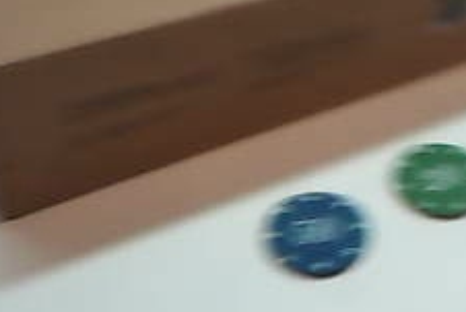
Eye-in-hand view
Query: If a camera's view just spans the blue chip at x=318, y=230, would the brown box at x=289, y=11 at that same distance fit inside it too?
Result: No
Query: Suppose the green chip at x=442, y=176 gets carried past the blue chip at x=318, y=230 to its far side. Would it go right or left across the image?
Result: Left
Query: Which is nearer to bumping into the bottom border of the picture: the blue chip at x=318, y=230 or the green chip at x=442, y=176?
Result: The blue chip
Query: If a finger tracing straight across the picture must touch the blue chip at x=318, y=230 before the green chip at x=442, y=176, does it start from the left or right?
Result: Left
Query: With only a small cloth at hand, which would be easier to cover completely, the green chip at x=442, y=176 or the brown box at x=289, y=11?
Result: The green chip
